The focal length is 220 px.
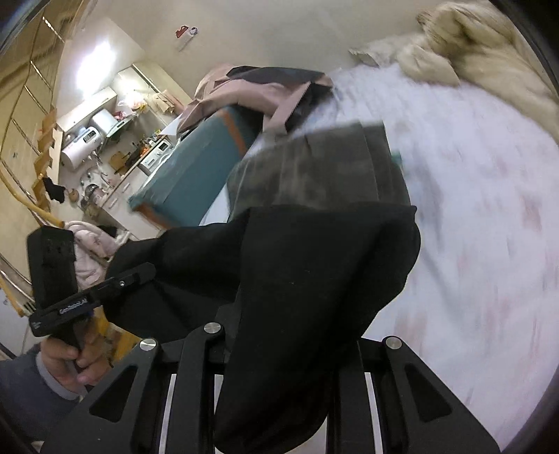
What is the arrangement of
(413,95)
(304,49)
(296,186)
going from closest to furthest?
(296,186)
(413,95)
(304,49)

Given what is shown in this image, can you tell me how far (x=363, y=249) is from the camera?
0.069 meters

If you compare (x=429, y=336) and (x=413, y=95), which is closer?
(x=429, y=336)

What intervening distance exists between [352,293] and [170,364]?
69 mm

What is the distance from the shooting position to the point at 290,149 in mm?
320

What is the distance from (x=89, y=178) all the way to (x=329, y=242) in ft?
10.009

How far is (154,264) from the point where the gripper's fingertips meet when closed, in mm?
134

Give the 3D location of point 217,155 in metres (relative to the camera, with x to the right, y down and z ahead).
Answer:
(-0.172, -0.247, 0.645)

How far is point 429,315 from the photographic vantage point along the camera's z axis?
17.0 cm

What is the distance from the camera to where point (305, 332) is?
0.061 metres

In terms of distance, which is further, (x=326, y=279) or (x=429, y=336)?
(x=429, y=336)

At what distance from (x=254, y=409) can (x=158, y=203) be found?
0.503 meters

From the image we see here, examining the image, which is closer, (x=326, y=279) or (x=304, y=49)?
(x=326, y=279)

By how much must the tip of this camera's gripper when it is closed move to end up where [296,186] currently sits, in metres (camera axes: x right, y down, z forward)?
(0.035, -0.102, 0.173)

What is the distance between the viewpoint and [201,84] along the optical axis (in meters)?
1.109

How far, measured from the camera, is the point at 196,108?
0.772m

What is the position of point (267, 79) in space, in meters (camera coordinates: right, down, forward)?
(-0.015, -0.633, 0.729)

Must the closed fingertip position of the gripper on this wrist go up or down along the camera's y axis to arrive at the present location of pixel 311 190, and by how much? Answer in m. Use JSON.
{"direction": "up", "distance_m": 0.095}

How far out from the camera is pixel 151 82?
2.138 metres

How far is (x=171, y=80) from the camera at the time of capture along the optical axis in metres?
2.411

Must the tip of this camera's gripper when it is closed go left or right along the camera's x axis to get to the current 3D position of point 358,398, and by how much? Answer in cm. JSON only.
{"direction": "right", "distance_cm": 2.4}

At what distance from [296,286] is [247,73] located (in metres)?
1.023

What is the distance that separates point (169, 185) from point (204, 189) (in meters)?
0.114

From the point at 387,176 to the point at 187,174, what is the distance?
19.20 inches

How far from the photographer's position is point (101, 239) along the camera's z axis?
110.2 centimetres

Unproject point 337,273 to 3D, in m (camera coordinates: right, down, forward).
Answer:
(0.022, 0.013, 0.066)

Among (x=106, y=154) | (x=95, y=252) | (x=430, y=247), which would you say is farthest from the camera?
(x=106, y=154)
